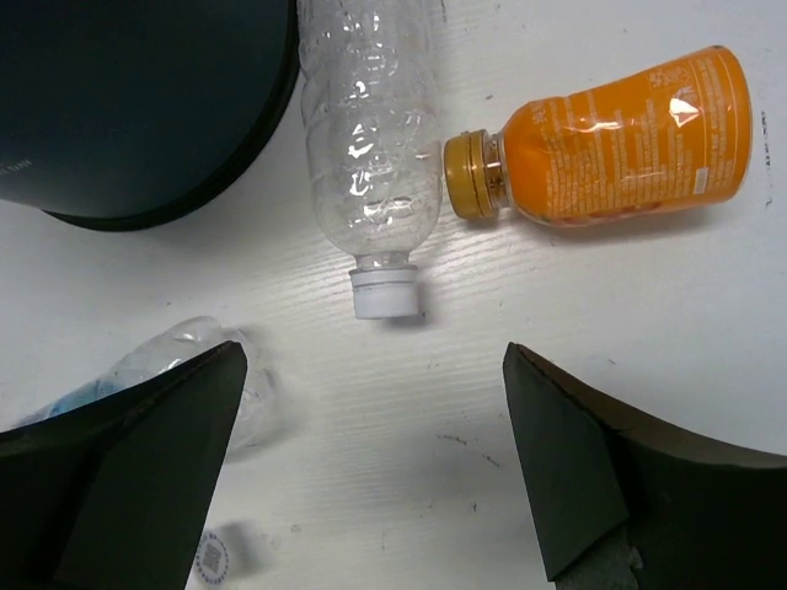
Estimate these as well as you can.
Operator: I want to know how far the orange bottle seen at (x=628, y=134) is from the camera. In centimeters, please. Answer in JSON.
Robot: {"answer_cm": 18.3}
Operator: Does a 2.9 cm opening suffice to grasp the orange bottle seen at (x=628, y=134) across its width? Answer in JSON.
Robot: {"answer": false}
